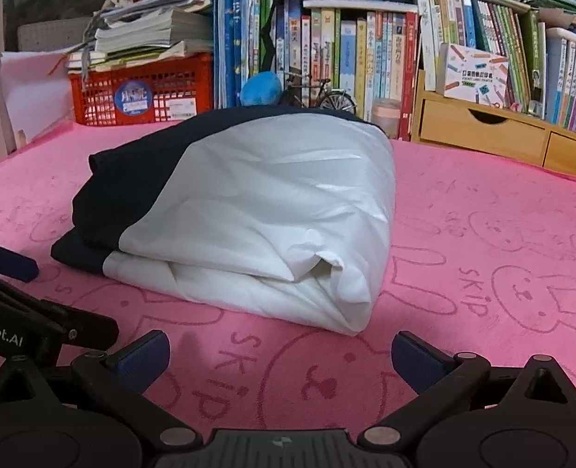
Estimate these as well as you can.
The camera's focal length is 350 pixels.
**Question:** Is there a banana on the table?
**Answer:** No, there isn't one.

**Question:** the depth at the layered white folds near 275,271?
**Answer:** Around 17.6 cm

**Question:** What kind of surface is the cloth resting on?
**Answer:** It is resting on a pink surface with a faint swirling pattern.

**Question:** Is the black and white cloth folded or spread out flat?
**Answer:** The black and white cloth is folded over into a bundle.

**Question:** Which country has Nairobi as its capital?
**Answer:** Kenya

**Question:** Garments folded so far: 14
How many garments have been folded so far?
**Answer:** So far, 14 garments have been folded.

**Question:** For my depth test, please say which of point 461,155 and point 464,241 is the farther object.
**Answer:** Point 461,155

**Question:** How long would a straight line from point 475,17 to the layered white folds near 275,271 be?
**Answer:** Around 59.8 cm

